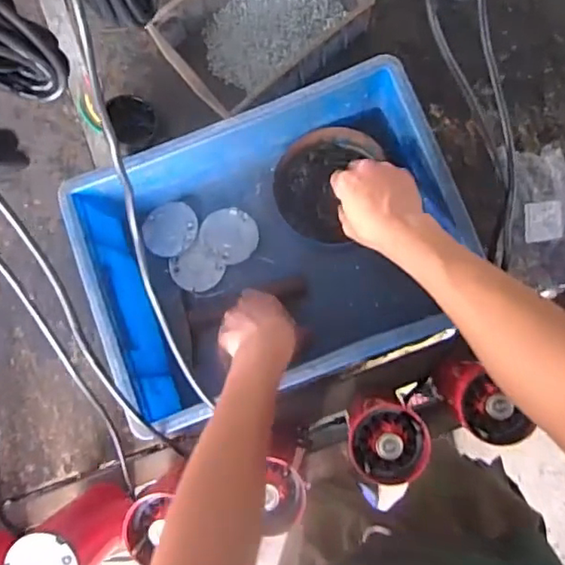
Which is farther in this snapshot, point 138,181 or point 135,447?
point 135,447

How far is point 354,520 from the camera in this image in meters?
0.702

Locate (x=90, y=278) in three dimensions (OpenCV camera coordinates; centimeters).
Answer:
(-21.1, -0.5, 62.6)

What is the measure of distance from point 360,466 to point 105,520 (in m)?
0.304

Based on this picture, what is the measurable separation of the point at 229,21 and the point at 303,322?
43.0 centimetres

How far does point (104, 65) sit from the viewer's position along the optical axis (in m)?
0.812

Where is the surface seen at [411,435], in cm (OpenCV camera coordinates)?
(13.0, 15.4, 57.4)

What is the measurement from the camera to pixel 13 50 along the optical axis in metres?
0.398

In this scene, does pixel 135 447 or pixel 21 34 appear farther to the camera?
pixel 135 447

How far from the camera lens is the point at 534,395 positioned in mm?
427

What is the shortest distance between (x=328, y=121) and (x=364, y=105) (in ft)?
0.156

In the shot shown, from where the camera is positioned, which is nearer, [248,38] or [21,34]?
[21,34]

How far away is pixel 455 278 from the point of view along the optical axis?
1.606ft

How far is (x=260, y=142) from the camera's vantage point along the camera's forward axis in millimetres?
682

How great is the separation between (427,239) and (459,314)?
79mm

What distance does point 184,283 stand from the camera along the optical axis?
2.444ft

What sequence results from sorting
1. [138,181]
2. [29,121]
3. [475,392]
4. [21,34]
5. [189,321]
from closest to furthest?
1. [21,34]
2. [475,392]
3. [138,181]
4. [189,321]
5. [29,121]

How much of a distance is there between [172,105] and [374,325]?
0.410 m

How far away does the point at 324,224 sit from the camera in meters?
0.734

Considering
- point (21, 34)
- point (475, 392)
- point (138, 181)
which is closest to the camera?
point (21, 34)

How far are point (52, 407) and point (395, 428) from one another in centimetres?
46.6

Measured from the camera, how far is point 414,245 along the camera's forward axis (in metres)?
0.531

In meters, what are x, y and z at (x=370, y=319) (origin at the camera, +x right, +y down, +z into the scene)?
(0.112, 0.048, 0.726)
